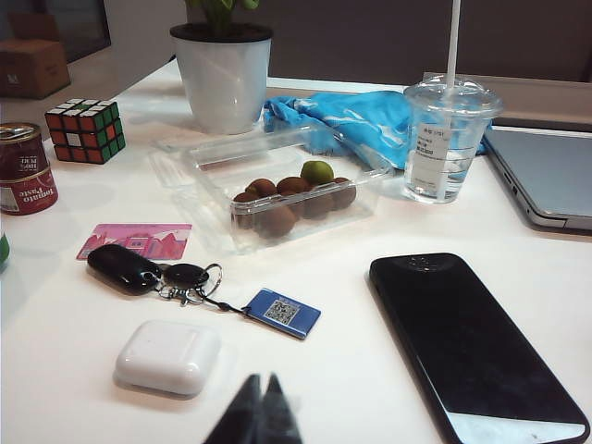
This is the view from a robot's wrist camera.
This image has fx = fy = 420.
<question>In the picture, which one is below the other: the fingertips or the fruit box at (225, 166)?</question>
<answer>the fingertips</answer>
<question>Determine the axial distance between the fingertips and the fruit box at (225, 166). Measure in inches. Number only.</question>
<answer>15.9</answer>
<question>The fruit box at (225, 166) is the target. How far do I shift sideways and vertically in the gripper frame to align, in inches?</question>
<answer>left by 3.5, then down by 4.0</answer>
